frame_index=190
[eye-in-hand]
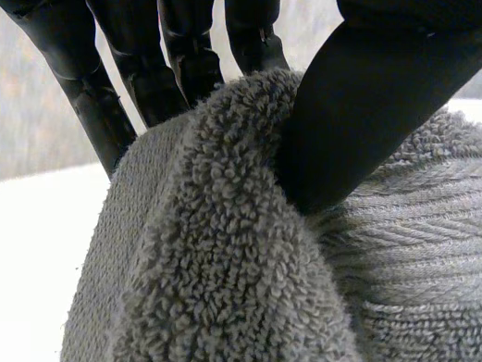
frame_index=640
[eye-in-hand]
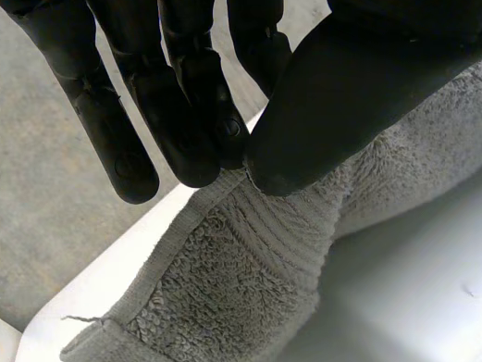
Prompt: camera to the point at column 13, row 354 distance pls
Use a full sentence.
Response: The image puts the point at column 13, row 354 at a depth of 52.9 centimetres.

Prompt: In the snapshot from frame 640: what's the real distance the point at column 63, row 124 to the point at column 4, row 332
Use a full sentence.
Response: The point at column 63, row 124 and the point at column 4, row 332 sit about 33.9 centimetres from each other.

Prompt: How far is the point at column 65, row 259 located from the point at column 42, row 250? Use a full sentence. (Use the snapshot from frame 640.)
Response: From the point at column 65, row 259 to the point at column 42, row 250 it is 3.9 centimetres.

